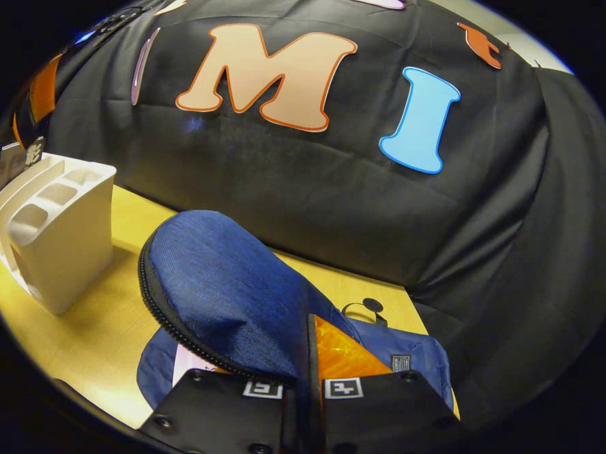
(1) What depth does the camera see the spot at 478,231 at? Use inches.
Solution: It's roughly 17 inches from the lens.
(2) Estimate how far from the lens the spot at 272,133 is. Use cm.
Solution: It's 41 centimeters away.
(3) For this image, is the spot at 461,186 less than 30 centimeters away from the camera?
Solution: No
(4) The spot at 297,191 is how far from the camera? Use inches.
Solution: I'd say 18 inches.
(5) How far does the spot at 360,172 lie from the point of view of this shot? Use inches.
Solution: 17 inches or so.
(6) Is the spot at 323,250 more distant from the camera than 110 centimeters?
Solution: No
